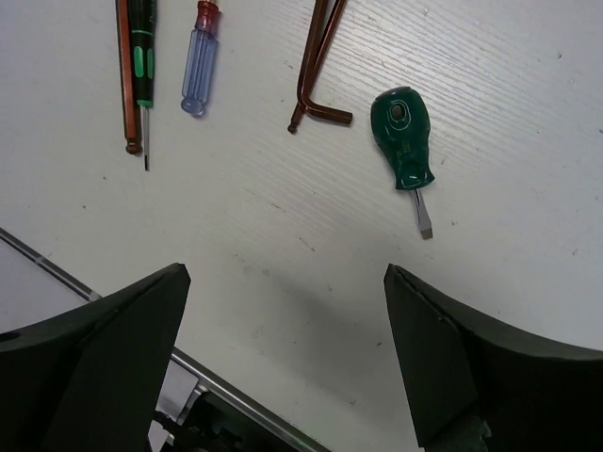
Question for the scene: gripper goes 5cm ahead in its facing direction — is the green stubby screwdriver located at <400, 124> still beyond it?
Yes.

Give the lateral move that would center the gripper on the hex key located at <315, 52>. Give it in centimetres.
1.4cm to the right, roughly.

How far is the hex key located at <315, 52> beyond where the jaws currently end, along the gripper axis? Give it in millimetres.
About 159mm along the axis.

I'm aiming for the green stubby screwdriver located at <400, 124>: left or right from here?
Right, that's it.

